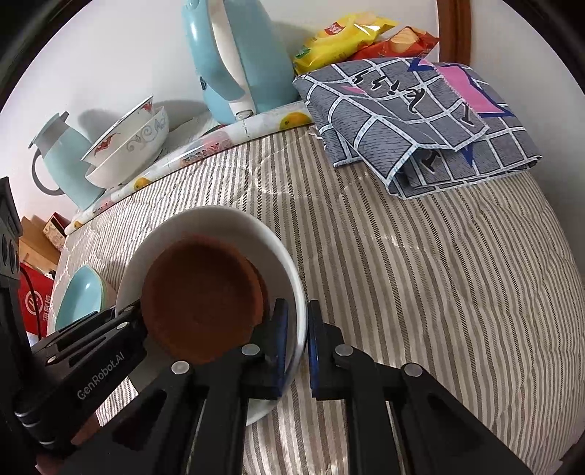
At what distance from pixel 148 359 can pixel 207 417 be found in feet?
0.299

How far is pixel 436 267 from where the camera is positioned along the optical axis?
0.483ft

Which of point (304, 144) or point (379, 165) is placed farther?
point (304, 144)

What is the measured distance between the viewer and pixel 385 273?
0.155 meters

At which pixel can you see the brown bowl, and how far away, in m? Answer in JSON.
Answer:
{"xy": [201, 303], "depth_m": 0.120}

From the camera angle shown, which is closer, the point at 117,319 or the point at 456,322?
the point at 117,319

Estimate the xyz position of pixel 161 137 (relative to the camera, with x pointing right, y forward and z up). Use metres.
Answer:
(-0.226, 0.292, 0.185)

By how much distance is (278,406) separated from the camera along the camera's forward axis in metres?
0.127

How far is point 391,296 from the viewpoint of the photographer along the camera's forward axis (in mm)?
146

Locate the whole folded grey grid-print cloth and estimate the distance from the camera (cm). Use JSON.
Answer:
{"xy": [421, 121], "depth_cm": 17.2}

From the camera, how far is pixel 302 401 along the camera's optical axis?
12.6 centimetres

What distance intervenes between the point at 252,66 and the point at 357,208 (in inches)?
8.86

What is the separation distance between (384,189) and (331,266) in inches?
3.49

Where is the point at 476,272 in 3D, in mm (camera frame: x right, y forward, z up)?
(142, 135, -19)

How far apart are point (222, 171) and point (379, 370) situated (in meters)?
0.260

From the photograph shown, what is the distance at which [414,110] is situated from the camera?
0.584 ft

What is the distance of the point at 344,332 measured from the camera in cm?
14.2

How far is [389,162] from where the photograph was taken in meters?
0.141
